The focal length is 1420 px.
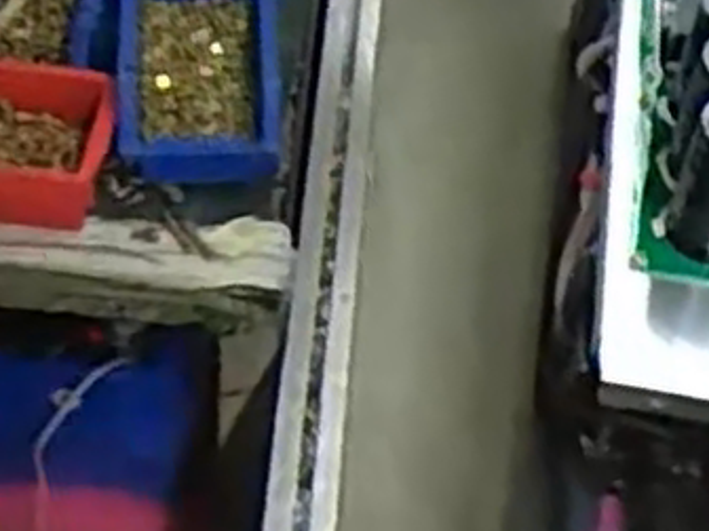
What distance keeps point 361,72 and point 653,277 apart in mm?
480

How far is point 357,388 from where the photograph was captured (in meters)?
0.834

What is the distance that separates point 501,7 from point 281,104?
9.61 inches

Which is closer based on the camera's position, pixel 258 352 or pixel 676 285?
pixel 676 285

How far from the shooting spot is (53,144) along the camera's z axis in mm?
886

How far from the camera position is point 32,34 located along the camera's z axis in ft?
3.019

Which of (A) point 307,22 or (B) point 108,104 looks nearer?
(B) point 108,104

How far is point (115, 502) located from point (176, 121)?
35.4 centimetres

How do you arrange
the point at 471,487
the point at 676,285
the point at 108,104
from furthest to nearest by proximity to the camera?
the point at 108,104, the point at 471,487, the point at 676,285

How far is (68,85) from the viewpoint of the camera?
87.0cm

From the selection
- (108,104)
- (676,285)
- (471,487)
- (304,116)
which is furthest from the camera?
(304,116)

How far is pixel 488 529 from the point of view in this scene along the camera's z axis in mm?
773

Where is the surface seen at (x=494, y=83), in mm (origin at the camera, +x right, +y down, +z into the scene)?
(103, -134, 1034)

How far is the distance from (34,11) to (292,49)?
17.8cm

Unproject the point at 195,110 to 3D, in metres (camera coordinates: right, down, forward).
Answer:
(-0.101, -0.098, 0.894)

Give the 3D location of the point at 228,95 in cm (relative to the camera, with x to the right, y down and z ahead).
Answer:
(-8.0, -10.8, 89.9)

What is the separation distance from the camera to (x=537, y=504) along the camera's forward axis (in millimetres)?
778

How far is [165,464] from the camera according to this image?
1090mm

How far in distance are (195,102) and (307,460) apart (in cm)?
24.3

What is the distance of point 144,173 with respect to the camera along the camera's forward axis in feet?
2.872

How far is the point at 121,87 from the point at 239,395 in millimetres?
212

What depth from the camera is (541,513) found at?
77.4cm

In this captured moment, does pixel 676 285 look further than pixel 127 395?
No
